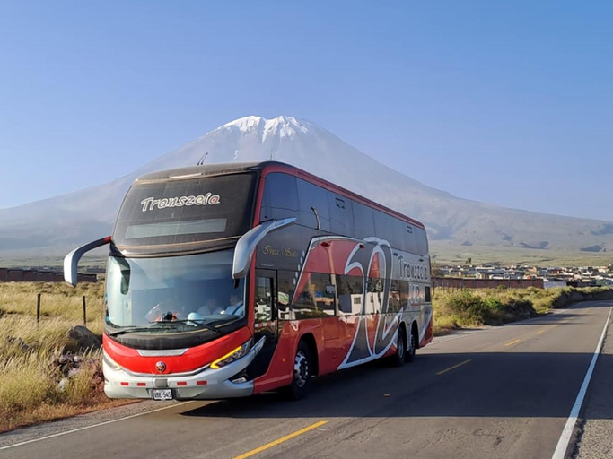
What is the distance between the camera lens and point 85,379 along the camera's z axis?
40.6 ft

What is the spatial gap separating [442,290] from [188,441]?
169 feet

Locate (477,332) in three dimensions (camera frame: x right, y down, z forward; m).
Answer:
(8.36, 5.01, 33.17)

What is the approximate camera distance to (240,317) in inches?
403

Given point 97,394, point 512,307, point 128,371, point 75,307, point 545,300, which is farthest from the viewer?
point 545,300

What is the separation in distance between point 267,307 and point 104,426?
2.97 m

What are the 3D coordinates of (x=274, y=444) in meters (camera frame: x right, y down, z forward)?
(-0.40, 2.65, 8.43)

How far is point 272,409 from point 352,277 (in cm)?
448

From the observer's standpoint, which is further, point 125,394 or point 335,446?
point 125,394

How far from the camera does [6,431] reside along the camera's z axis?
31.7 feet

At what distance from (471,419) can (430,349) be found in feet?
44.3

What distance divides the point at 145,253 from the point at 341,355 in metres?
5.09

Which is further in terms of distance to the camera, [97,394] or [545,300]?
[545,300]

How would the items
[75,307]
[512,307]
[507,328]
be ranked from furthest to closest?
[512,307]
[507,328]
[75,307]

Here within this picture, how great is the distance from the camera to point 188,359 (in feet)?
32.9

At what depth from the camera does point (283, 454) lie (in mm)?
7887

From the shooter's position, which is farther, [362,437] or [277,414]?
[277,414]

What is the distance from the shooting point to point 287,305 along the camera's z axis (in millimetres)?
11630

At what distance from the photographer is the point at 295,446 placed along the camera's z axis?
8.34 m

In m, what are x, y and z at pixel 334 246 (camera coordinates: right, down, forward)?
(0.57, 0.34, 14.07)

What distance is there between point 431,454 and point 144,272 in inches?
202

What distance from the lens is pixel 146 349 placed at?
1018 centimetres

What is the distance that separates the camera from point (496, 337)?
28.4 metres
